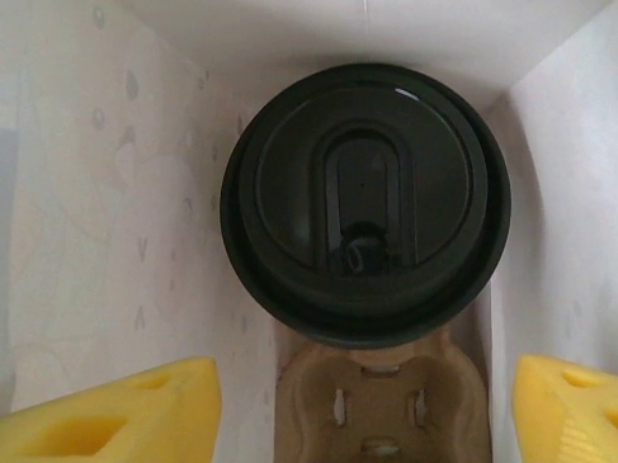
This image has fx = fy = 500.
I need to know whether the small coffee cup at (363, 199) is less than 4 centimeters from the hand's fingertips.
Answer: No.
